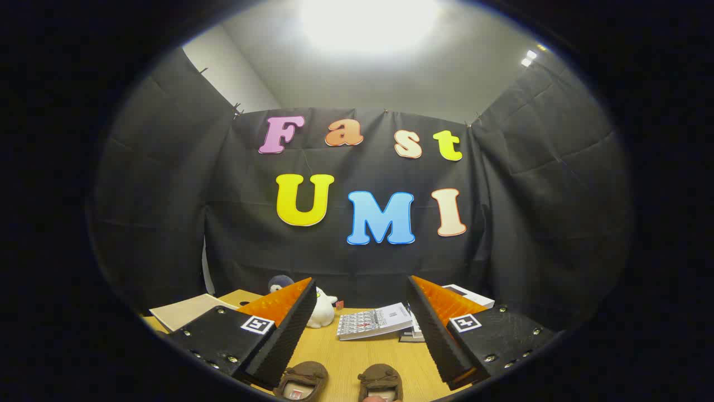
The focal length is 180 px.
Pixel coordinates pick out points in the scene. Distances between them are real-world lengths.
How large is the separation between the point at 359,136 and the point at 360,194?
42.1cm

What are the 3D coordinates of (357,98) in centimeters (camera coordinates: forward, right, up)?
(208.6, -6.5, 171.8)

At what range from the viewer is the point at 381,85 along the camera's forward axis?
1.837 metres

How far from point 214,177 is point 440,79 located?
260.4cm

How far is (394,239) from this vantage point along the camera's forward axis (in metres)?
0.905

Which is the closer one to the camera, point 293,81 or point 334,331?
point 334,331

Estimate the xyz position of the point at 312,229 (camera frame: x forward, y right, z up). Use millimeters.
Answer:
(901, -254, -123)

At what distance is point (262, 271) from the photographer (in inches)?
32.27

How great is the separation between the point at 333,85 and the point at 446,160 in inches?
76.55

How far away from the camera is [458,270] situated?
86.8 cm

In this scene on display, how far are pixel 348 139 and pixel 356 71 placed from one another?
1.571 metres

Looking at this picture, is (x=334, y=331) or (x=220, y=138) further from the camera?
(x=220, y=138)

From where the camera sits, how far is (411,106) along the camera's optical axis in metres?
2.119

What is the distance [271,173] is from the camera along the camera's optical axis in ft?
3.100

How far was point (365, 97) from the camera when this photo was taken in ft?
6.749

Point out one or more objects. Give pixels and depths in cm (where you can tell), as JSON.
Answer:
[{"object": "wooden counter", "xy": [357, 349]}, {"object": "white booklet", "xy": [375, 320], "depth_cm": 49.8}, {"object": "small white plush toy", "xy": [323, 312], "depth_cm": 53.0}, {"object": "tan board", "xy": [184, 310]}]

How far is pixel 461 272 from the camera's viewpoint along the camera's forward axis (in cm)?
86.5

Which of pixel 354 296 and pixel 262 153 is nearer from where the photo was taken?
pixel 354 296
